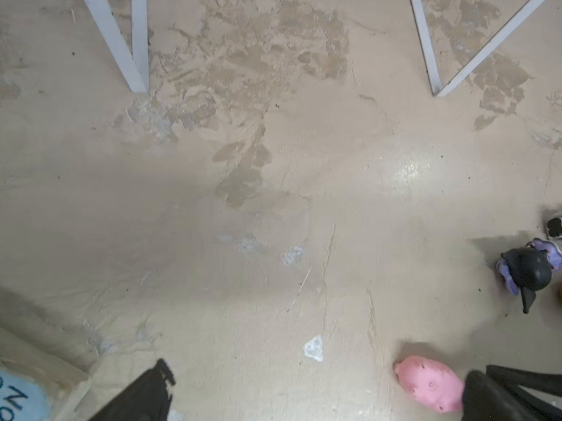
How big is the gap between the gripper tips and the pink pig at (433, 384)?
Distance is 16.9cm.
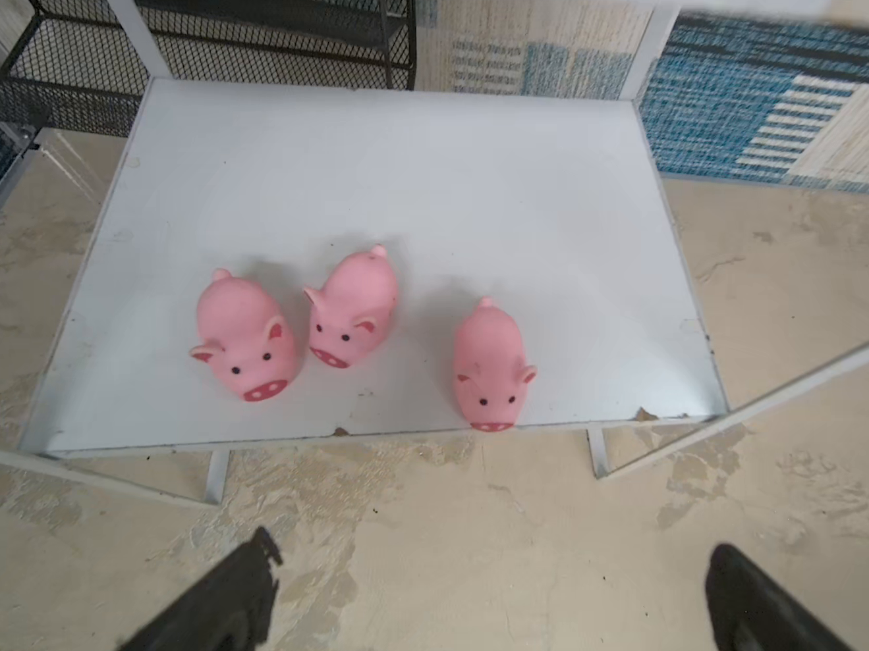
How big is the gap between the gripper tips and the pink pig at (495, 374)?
Distance is 8.3cm.
